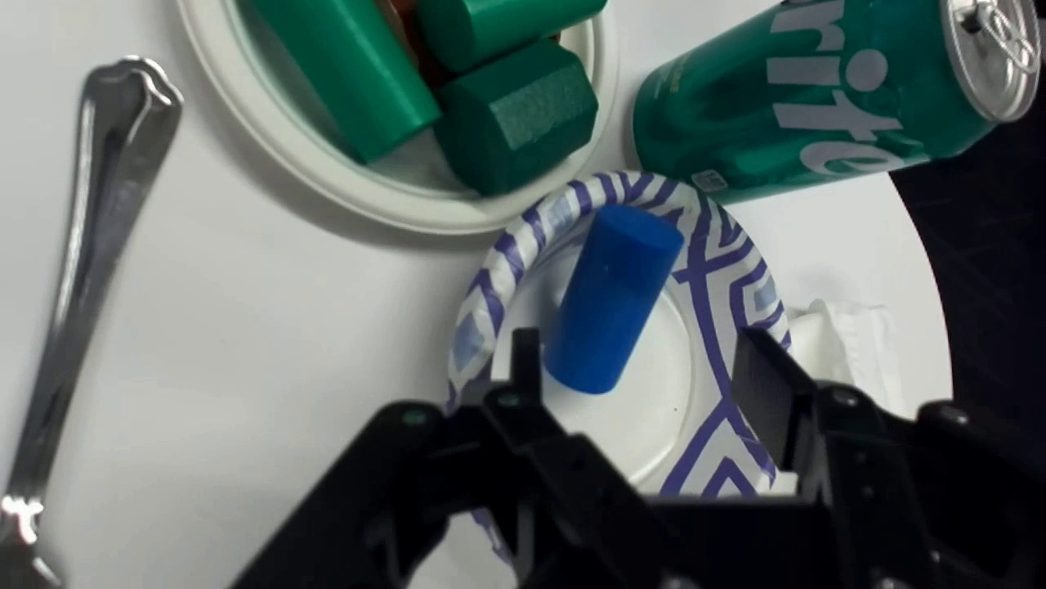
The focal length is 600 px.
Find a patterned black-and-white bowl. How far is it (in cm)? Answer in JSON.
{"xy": [719, 274], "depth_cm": 24.1}
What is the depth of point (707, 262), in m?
0.24
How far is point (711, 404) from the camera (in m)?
0.26
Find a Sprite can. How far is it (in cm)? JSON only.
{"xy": [784, 107], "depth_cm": 19.0}
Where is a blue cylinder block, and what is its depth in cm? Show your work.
Position in the image: (613, 298)
Endpoints: (573, 390), (646, 212)
Size in the image = sqrt((646 - 573)^2 + (390 - 212)^2) = 192 px
Physical size: about 6.5 cm
Distance = focal length * physical size / size in the image = 600 * 6.5 / 192 = 20.3 cm
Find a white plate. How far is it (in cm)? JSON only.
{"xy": [359, 200], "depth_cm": 18.3}
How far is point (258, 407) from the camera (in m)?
0.18
